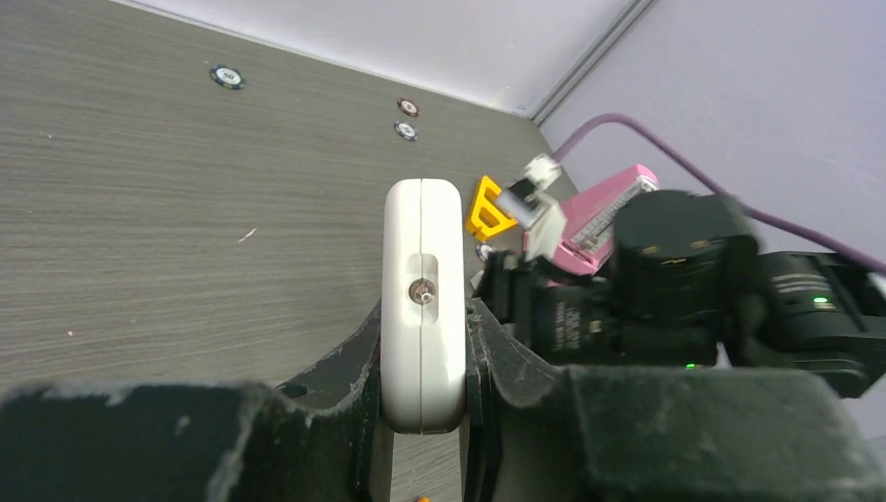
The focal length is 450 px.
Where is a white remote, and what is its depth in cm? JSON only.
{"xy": [422, 266], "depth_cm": 10.0}
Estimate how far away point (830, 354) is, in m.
0.230
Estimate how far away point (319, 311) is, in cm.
42.8
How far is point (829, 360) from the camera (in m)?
0.229
